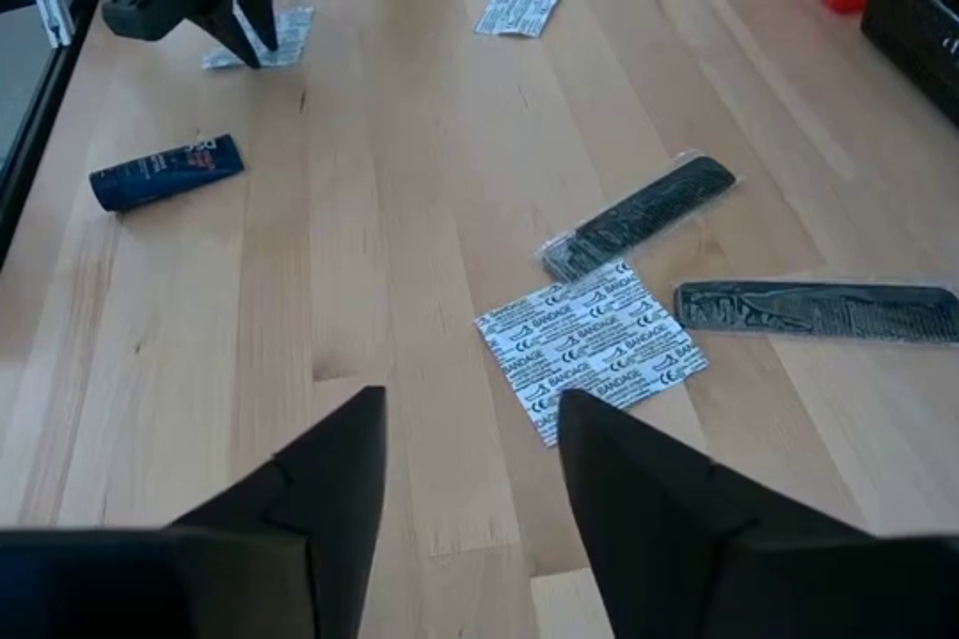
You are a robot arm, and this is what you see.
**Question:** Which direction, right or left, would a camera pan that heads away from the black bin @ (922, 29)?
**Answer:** left

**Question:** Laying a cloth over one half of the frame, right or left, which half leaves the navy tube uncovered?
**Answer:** right

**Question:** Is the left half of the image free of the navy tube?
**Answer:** no

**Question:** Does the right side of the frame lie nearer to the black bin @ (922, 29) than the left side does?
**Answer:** yes

